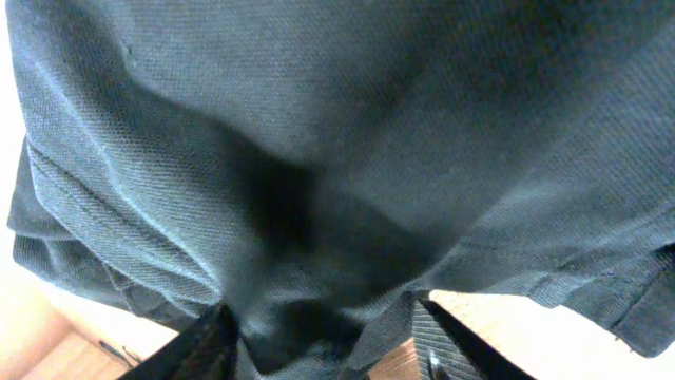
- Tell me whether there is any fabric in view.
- Yes, there is.
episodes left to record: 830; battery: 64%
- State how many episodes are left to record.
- 830 episodes
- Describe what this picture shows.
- A close-up of crumpled dark blue-grey fabric on a light surface, with the dark, blurry tips of a gripper at the bottom edge.
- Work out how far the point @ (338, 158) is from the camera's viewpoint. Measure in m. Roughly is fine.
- about 0.08 metres
